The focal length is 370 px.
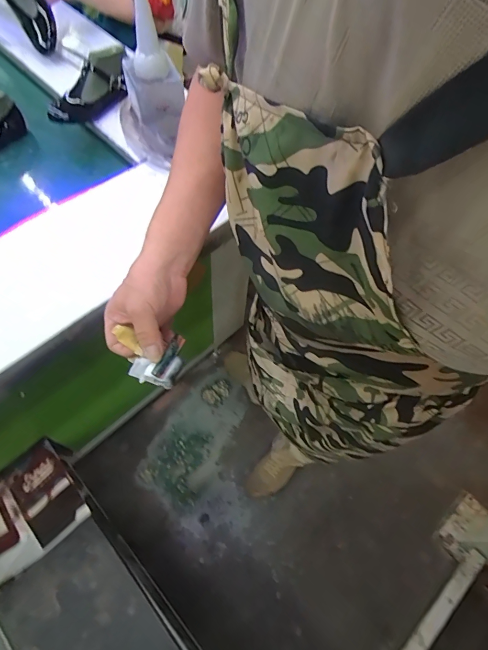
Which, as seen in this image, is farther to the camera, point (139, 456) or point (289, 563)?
point (139, 456)

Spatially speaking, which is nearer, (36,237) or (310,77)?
(310,77)

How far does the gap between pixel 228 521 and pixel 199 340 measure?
60.2 centimetres

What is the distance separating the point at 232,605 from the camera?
1.12 metres

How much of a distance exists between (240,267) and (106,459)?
798mm

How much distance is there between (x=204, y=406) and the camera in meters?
1.43

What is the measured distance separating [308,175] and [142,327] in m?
0.24

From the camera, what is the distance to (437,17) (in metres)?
0.14

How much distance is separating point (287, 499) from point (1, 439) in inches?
35.71

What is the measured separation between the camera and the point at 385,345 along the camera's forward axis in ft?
0.99

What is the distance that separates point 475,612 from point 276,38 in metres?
1.52

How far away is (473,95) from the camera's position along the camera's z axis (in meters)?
0.15

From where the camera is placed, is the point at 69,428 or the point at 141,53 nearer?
the point at 141,53

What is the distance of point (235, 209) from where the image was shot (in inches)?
13.73

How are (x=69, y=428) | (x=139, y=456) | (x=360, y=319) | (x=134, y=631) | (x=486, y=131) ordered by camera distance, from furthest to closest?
(x=139, y=456), (x=69, y=428), (x=134, y=631), (x=360, y=319), (x=486, y=131)

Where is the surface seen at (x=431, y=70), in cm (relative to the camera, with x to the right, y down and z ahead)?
(7.8, -10.6, 15.5)

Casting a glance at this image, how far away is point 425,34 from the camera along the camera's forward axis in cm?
14.8

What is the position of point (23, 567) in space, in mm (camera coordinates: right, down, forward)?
(-530, 584, 892)

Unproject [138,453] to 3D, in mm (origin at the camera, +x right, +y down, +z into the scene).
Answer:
(-379, 459, 1325)

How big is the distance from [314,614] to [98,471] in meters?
0.82

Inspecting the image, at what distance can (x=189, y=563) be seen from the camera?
1173 millimetres

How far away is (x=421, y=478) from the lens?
1.33 metres

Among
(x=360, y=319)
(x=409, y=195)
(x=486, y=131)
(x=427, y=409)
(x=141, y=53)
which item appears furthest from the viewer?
(x=141, y=53)
